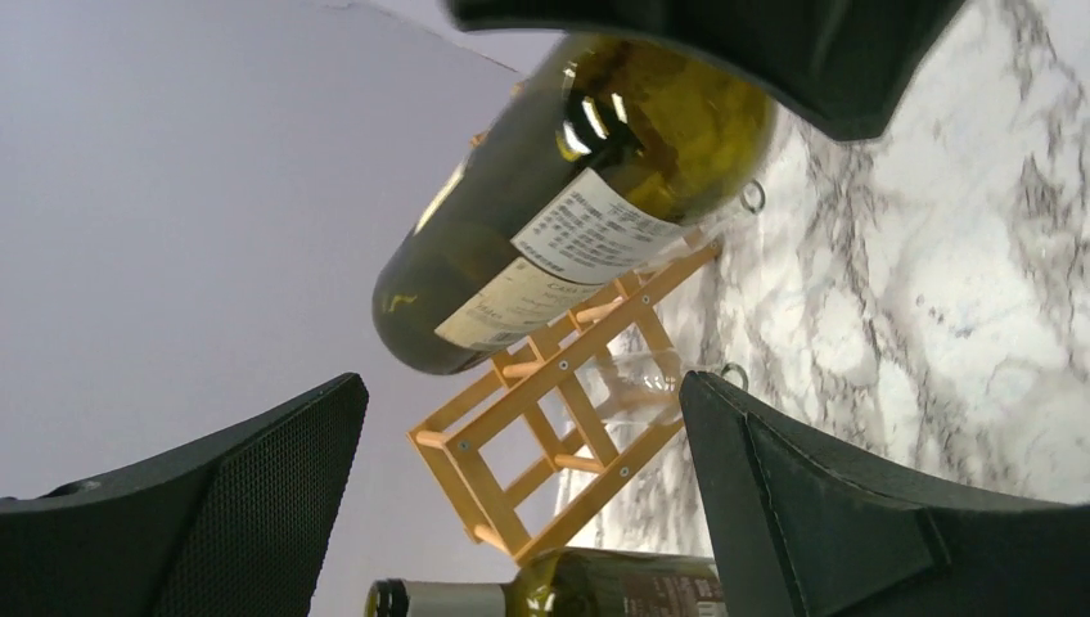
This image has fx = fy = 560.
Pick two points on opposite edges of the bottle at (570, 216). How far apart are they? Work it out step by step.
Actual span ≈ 6.8 cm
Edges: (482, 138), (629, 268)
Span in pixels = √((629 - 482)² + (268 - 138)²) = 196 px
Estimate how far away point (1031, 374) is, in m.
0.302
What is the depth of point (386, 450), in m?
0.639
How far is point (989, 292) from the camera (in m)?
0.330
